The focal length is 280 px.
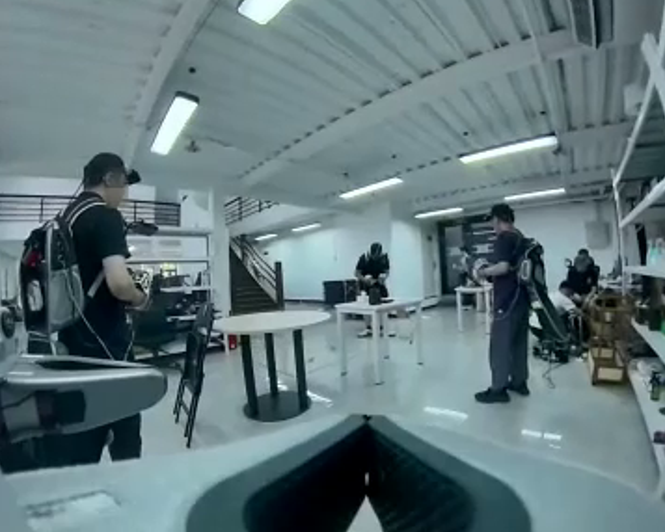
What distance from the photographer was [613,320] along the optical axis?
70.79 inches

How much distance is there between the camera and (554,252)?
407.9 cm

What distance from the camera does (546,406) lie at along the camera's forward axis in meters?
1.582

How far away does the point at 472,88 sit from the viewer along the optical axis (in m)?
2.382

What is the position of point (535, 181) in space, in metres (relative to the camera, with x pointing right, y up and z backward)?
(3.611, 1.585, -4.208)

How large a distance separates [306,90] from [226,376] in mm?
3121

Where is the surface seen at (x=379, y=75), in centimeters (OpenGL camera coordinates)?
(38.6, 176.9, -230.8)

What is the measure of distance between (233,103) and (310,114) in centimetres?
82.6

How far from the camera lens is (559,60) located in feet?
5.682

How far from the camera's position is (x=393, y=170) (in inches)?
182.11

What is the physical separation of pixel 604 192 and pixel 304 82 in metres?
5.230

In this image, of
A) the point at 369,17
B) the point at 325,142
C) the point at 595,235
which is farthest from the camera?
the point at 595,235

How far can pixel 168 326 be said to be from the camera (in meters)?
3.289

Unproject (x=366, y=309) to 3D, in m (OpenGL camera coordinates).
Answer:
(0.309, -0.410, -2.590)

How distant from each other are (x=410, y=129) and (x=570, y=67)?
1927 millimetres

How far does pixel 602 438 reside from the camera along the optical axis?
104.0cm

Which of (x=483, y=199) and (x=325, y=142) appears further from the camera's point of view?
(x=483, y=199)

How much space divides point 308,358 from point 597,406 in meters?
3.114

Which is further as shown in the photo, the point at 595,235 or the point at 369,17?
the point at 595,235

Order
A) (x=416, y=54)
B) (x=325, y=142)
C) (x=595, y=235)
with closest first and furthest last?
(x=416, y=54), (x=325, y=142), (x=595, y=235)

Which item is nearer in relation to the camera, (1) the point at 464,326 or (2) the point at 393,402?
(2) the point at 393,402

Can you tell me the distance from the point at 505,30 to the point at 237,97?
2459 mm

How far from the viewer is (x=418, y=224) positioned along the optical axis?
4845 millimetres
